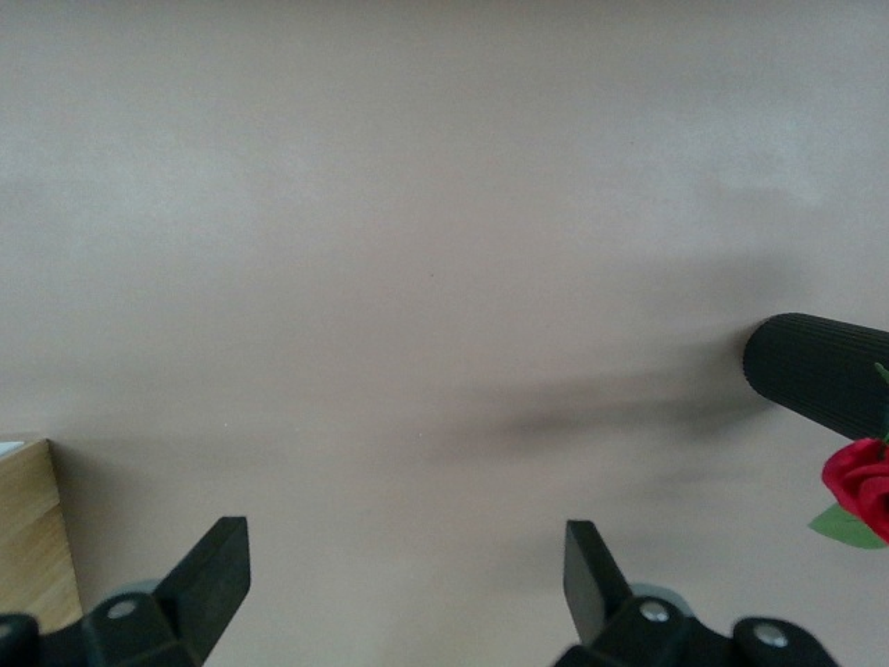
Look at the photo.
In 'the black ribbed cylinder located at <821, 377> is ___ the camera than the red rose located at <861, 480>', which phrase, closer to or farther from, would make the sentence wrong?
closer to

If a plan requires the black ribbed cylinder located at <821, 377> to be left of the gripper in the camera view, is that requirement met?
no

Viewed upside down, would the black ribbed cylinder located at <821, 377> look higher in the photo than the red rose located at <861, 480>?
no

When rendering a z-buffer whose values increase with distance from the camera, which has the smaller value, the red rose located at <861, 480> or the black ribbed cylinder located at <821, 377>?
the red rose

